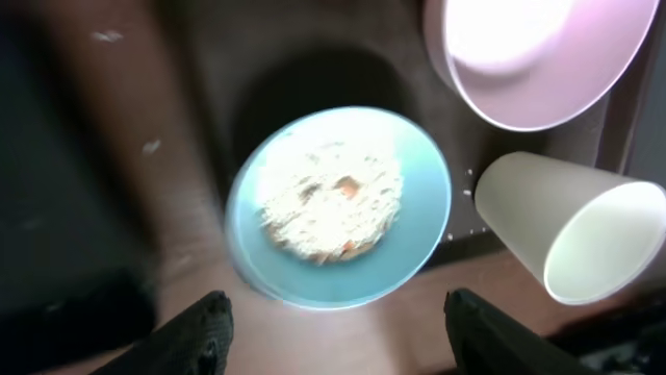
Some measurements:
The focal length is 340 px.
Which side of the frame should the arm head for if it wants to avoid the cup: right or left?
Options: left | right
=> left
When the gripper slides sideways to push the cup, which side of the gripper leads, left or right, from the camera's view?
Options: right | left
=> right
